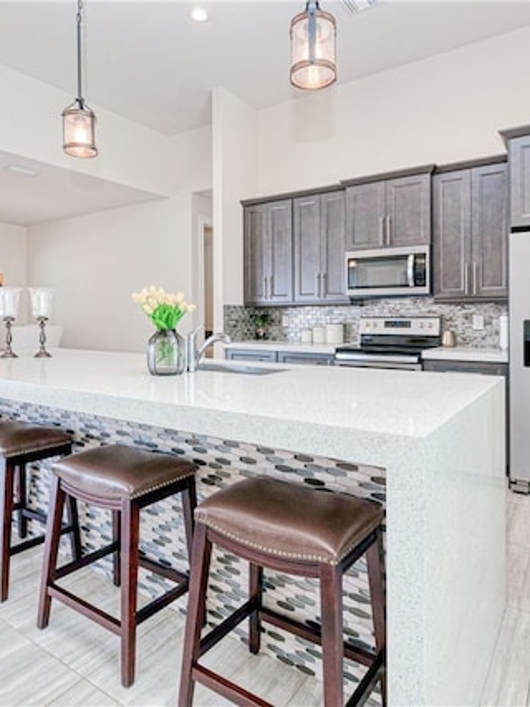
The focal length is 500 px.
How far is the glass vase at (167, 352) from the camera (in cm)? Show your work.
Edge pixels: (167, 329), (167, 375)
Real size ≈ 18.9 cm
Size in the image = 375 - 329 = 46 px
Depth = focal length · real size / size in the image = 500 · 18.9 / 46 = 205.4 cm
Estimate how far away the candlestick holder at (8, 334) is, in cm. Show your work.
Edge pixels: (8, 316), (8, 358)
Real size ≈ 23.3 cm
Size in the image = 358 - 316 = 42 px
Depth = focal length · real size / size in the image = 500 · 23.3 / 42 = 277.4 cm
